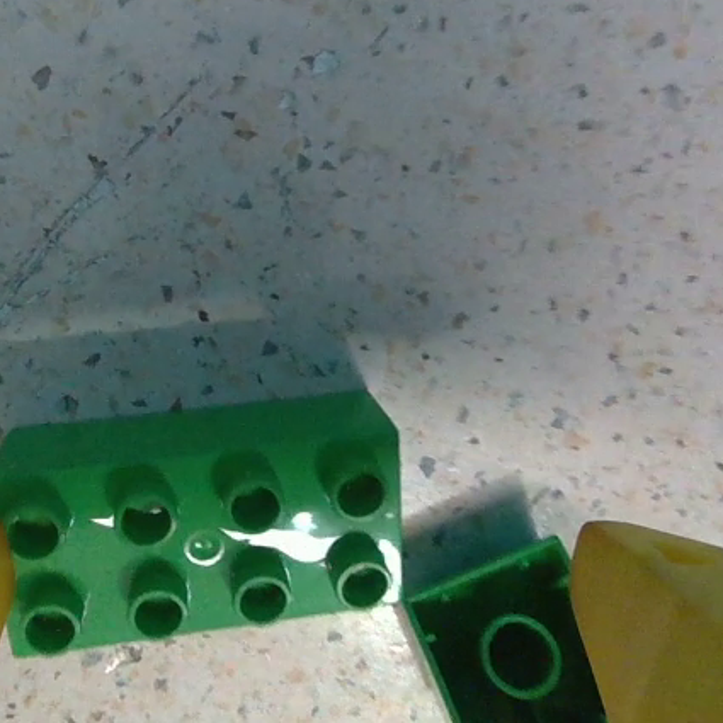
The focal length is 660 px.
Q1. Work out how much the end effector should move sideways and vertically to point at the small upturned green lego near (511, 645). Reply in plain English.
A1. Move 4.1 centimetres to the right and 3.5 centimetres down.

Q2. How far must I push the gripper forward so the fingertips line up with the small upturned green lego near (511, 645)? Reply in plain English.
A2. About 1.2 centimetres, forward only.

